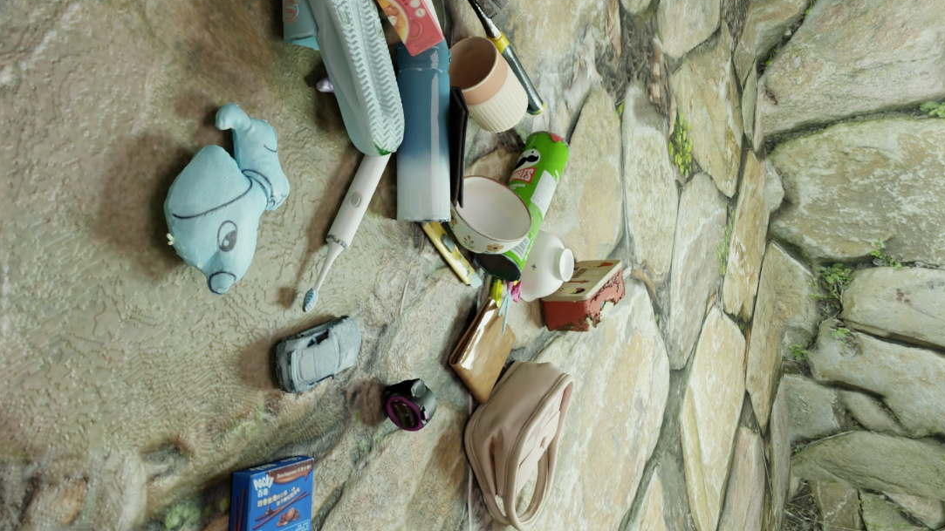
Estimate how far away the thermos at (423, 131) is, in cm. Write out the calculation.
Edge pixels: (424, 50), (424, 221)
Actual size across the view ≈ 20.1 cm
Apparent size = 221 − 50 = 171 px
Focal length ≈ 800 px
Distance = focal length × actual size / apparent size = 800 × 20.1 / 171 = 94.0 cm
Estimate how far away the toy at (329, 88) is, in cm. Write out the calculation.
Edge pixels: (316, 88), (402, 127)
Actual size across the view ≈ 10.2 cm
Apparent size = √((402 − 316)² + (127 − 88)²) = 94 px
Distance = focal length × actual size / apparent size = 800 × 10.2 / 94 = 86.8 cm
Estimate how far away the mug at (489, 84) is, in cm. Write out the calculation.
Edge pixels: (459, 40), (511, 128)
Actual size across the view ≈ 13.3 cm
Apparent size = √((511 − 459)² + (128 − 40)²) = 102 px
Distance = focal length × actual size / apparent size = 800 × 13.3 / 102 = 104.3 cm
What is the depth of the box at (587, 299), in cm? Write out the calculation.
Edge pixels: (619, 260), (550, 331)
Actual size across the view ≈ 16.3 cm
Apparent size = √((619 − 550)² + (331 − 260)²) = 99 px
Distance = focal length × actual size / apparent size = 800 × 16.3 / 99 = 131.7 cm
